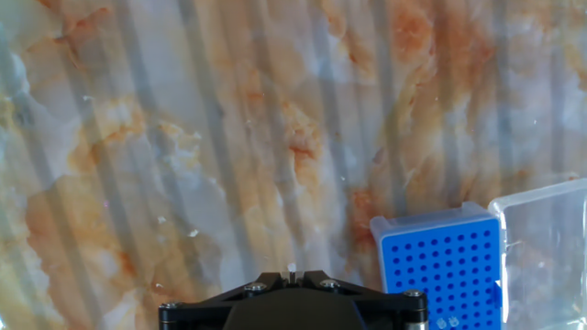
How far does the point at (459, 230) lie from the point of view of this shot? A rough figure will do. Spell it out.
twenty-eight centimetres
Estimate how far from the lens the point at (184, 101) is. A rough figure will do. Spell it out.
twenty-eight centimetres
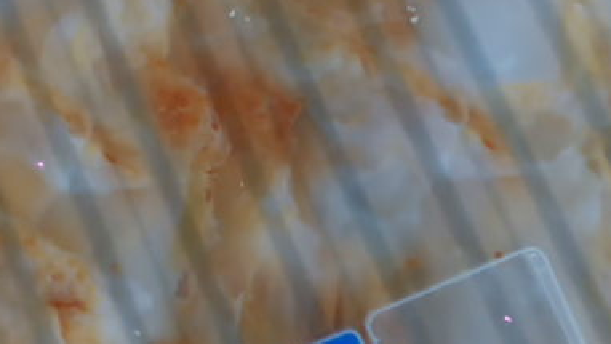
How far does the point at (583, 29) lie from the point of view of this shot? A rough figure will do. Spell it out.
thirty-five centimetres
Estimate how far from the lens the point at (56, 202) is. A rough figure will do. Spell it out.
thirty-five centimetres
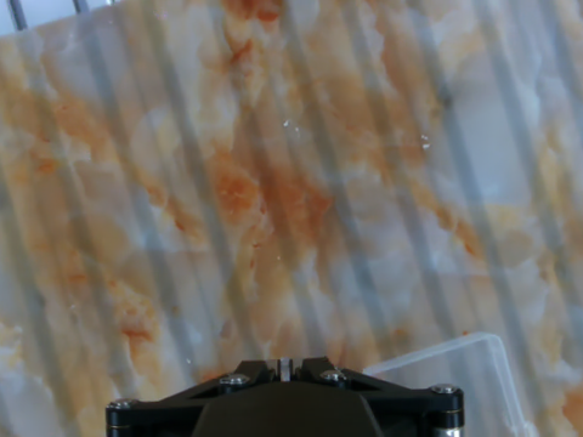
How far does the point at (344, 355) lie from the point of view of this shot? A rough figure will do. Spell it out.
thirty-four centimetres
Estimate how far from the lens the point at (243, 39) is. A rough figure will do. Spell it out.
thirty-five centimetres
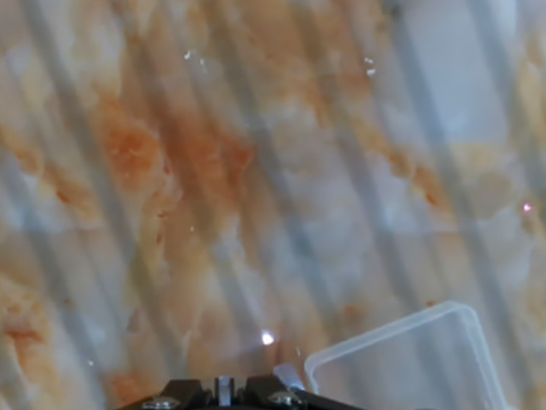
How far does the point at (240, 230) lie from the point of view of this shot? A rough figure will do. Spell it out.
thirty-four centimetres
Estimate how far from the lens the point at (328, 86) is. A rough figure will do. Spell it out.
thirty-four centimetres
